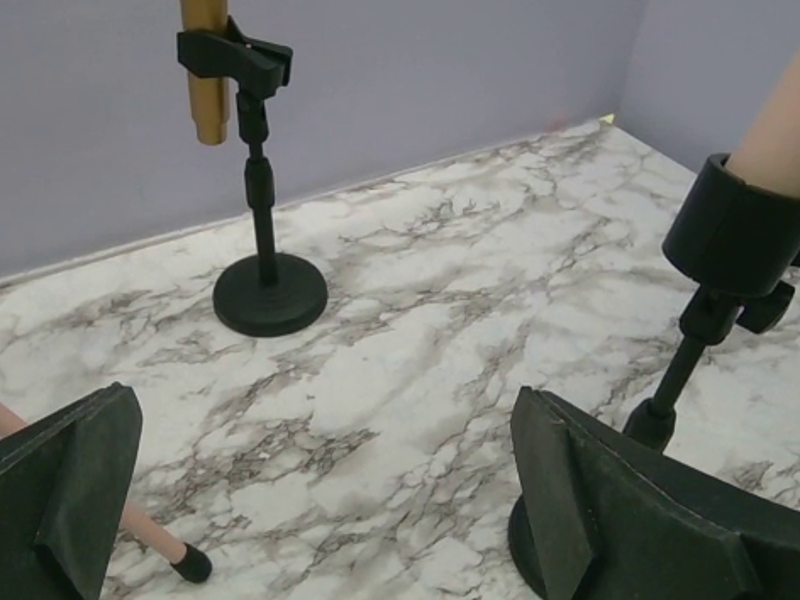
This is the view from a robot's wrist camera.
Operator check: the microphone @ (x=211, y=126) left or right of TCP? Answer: Left.
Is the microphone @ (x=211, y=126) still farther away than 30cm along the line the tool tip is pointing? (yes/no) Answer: Yes.
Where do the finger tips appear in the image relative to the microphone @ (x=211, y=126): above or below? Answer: Below.
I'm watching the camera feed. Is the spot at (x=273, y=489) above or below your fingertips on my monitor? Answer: Below.
